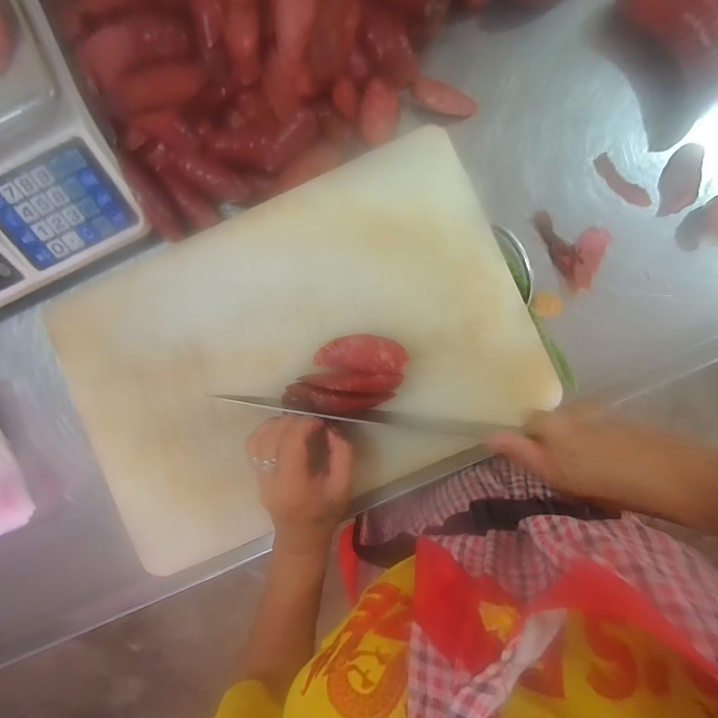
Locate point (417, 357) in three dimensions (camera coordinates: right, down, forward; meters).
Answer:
(0.056, -0.002, 0.355)

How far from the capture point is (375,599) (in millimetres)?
220

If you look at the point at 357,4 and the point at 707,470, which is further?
the point at 357,4

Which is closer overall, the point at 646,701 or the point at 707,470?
the point at 646,701

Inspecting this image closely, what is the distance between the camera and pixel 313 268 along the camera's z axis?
14.19 inches

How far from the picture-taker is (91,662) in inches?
51.63

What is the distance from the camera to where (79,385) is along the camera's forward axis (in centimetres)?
38.1

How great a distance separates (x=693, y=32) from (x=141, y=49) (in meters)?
0.482

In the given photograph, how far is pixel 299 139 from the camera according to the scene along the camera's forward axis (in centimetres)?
35.9

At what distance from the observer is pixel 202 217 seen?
1.210 feet

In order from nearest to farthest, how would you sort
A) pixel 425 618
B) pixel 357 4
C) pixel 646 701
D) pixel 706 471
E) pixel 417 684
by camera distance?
pixel 646 701, pixel 417 684, pixel 425 618, pixel 706 471, pixel 357 4

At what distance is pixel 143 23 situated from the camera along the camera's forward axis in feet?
1.072

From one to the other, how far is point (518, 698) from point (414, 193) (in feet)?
1.159

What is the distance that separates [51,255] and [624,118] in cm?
57.6

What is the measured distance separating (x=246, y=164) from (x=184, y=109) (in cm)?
7.0

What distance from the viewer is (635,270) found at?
1.177 ft

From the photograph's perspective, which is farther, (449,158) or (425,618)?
(449,158)

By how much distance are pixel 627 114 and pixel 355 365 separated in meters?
0.359

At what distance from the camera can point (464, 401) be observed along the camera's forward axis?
34.3 centimetres

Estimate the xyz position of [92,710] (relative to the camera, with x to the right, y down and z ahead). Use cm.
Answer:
(-90.7, 120.1, 130.8)

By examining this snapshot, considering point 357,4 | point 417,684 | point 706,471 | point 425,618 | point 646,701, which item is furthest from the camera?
point 357,4

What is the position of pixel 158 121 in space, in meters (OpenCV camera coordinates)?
(-0.185, -0.220, 0.348)

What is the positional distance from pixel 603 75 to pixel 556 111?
0.172ft
